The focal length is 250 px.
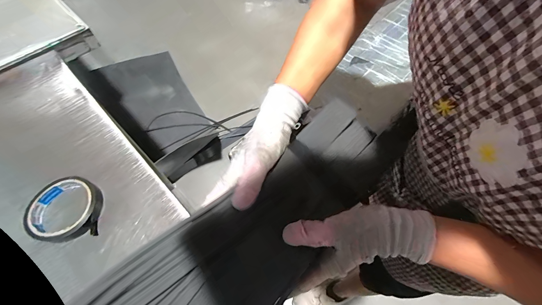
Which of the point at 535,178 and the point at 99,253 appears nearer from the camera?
the point at 535,178

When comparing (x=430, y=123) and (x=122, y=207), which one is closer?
(x=430, y=123)

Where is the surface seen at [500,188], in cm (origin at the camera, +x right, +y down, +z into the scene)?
(16.7, 2.6, 18.5)

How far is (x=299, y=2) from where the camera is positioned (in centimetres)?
188.0

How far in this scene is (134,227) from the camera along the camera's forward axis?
364 millimetres

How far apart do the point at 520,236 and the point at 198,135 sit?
4.310 ft

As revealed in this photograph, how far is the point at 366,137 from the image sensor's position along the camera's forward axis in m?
0.33

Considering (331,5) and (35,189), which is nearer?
(331,5)

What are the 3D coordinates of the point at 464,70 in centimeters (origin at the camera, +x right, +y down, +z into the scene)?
(14.9, -6.3, 19.6)

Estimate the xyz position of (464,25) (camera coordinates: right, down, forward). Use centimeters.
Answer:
(13.9, -9.1, 18.2)

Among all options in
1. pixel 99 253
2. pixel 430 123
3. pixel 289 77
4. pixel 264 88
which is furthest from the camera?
pixel 264 88

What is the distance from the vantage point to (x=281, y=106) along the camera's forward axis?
0.987 feet

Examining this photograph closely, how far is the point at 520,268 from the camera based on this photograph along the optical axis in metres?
0.21

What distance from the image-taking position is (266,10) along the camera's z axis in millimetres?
1867

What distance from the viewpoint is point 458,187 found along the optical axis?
237 mm

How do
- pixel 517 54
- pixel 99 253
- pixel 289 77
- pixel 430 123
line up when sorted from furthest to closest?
1. pixel 99 253
2. pixel 289 77
3. pixel 430 123
4. pixel 517 54

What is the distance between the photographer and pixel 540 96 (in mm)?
150

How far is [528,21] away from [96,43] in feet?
2.49

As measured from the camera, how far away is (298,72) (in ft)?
1.00

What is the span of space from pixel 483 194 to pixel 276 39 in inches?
71.83

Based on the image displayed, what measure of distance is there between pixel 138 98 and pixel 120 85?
0.10m

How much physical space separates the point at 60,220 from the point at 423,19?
1.684 feet

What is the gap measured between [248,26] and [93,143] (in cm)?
169.0
